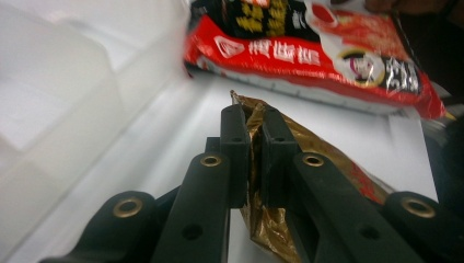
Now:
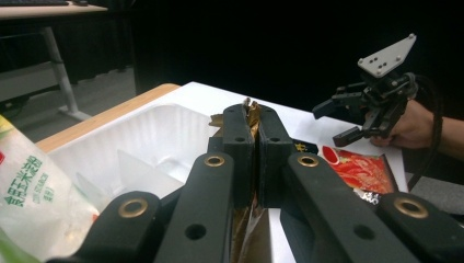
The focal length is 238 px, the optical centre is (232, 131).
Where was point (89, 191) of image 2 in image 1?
out of view
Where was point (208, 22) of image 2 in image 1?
out of view
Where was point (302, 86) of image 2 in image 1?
out of view
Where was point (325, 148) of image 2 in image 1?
[316, 6]
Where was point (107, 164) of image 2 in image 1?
out of view
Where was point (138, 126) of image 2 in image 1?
out of view
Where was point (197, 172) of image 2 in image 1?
on the gripper
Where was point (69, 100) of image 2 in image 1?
out of view
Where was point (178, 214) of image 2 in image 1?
on the gripper
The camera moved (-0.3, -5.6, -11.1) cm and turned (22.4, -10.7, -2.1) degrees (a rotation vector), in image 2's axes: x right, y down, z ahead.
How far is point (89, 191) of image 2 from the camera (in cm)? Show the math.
Same point in image 1: out of view, so can't triangulate
Depth by eye ≈ 24.4 cm
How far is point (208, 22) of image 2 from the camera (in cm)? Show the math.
Same point in image 1: out of view, so can't triangulate
Depth by eye ≈ 119.9 cm
